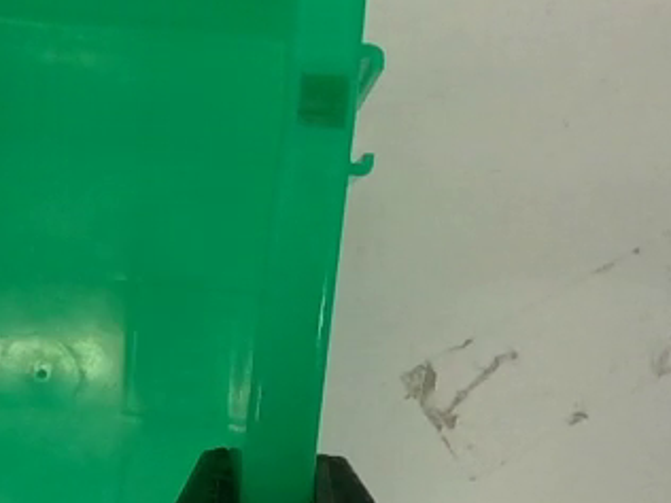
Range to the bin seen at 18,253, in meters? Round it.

0.21 meters.

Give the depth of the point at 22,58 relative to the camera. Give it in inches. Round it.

8 inches.

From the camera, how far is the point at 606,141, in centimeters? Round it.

24 centimeters.

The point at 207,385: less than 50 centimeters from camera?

Yes.

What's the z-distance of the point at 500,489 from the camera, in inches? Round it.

10 inches.

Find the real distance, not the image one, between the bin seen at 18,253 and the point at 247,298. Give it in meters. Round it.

0.06 meters.

